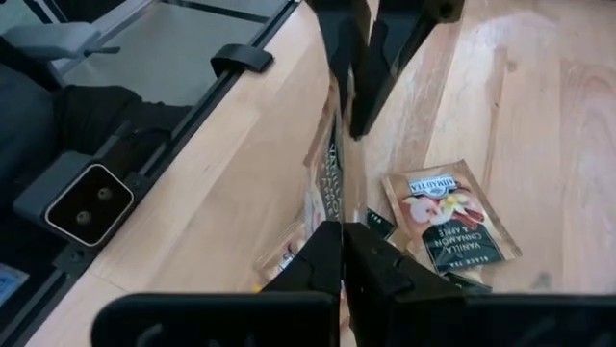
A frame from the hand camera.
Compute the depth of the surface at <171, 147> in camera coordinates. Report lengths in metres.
0.254 metres

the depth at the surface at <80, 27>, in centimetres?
62.1 centimetres

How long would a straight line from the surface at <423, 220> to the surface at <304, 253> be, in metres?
0.147 metres

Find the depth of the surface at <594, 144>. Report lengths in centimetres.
23.3 centimetres

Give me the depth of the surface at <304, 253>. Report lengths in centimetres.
7.7 centimetres

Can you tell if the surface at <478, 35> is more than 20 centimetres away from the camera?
Yes

